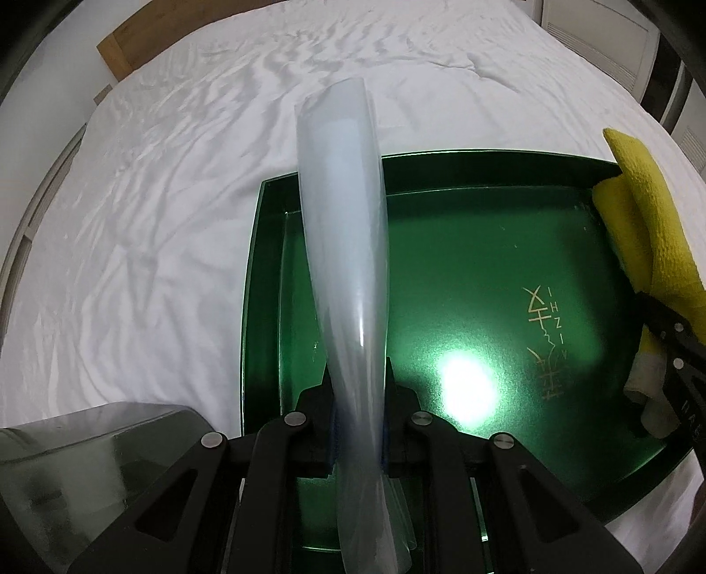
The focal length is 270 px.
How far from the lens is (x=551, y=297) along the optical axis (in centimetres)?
12.2

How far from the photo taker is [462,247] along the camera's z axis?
0.14 m

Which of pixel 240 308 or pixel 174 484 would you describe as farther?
pixel 240 308

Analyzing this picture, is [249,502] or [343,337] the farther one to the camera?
[343,337]

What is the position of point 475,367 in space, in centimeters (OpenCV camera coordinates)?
(5.8, 3.3, 11.8)

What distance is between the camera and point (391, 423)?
7.9 cm

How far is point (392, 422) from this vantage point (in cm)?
8.0

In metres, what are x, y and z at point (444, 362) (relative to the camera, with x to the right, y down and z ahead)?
(0.043, 0.031, 0.121)

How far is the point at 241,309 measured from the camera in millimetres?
136

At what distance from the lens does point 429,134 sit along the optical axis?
0.17m

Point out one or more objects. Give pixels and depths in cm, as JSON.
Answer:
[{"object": "translucent pale blue plastic sheet", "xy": [344, 247], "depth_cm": 10.7}, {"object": "shiny green tray", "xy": [485, 247], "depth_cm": 13.7}]

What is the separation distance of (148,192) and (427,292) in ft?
0.88

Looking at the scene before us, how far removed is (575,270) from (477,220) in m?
0.07

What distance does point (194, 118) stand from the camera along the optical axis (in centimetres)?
25.3

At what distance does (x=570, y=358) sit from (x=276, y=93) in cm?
35.6

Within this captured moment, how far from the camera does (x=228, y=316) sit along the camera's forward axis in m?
0.14

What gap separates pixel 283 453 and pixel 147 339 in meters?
0.14

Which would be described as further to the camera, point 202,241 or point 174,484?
point 202,241
